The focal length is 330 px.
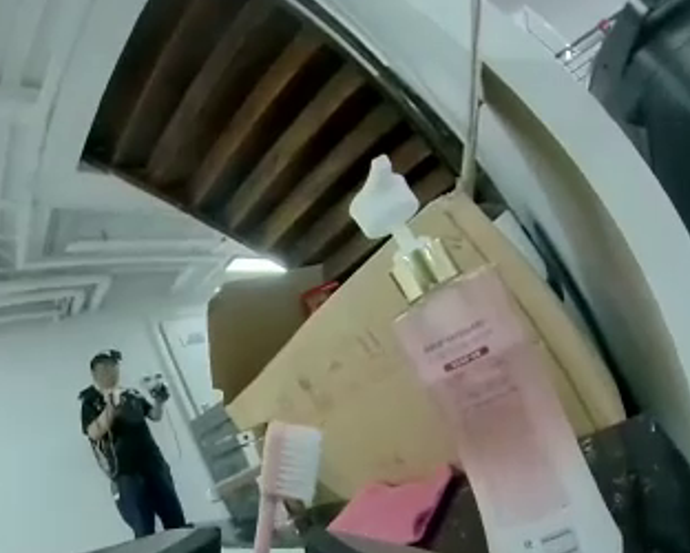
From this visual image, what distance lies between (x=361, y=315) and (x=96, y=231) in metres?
2.58

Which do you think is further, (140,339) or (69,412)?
(140,339)

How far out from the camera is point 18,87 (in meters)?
1.10

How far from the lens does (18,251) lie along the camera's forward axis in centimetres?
146.6

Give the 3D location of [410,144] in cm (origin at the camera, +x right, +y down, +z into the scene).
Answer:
(40.2, -78.8, 207.8)

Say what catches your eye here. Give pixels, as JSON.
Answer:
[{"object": "toothbrush", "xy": [288, 463]}]

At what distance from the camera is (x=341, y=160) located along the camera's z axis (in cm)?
202.3

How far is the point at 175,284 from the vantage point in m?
3.09

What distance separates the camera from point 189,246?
108.00 inches

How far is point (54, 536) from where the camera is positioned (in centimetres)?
115.0

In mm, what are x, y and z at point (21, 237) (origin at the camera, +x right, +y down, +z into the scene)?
(-1837, -353, 1421)

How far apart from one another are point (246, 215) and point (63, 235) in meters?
1.37

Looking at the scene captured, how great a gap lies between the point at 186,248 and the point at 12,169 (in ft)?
5.13

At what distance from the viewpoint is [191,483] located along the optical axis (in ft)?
6.85

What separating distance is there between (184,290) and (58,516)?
96.65 inches

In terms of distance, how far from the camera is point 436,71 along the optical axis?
1104mm

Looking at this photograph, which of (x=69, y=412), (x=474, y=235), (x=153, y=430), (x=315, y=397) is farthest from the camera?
(x=153, y=430)
